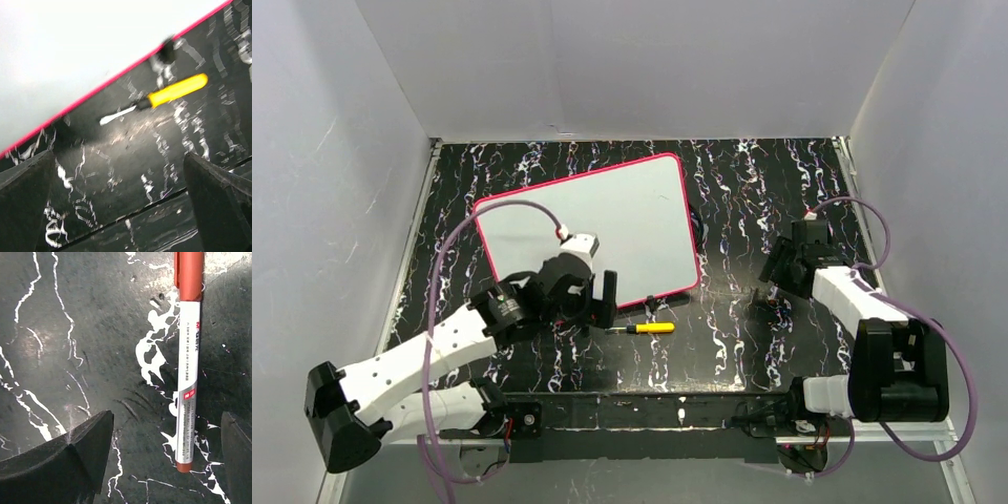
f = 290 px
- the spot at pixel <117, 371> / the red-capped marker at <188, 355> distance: 46 mm
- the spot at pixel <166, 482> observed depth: 186 mm
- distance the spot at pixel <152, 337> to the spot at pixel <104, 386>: 43 mm
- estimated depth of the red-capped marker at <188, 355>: 146 mm
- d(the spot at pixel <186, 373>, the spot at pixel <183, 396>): 13 mm
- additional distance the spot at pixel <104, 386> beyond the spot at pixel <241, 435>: 81 mm
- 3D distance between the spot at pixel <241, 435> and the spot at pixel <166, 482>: 102 mm
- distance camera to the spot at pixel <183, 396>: 153 mm
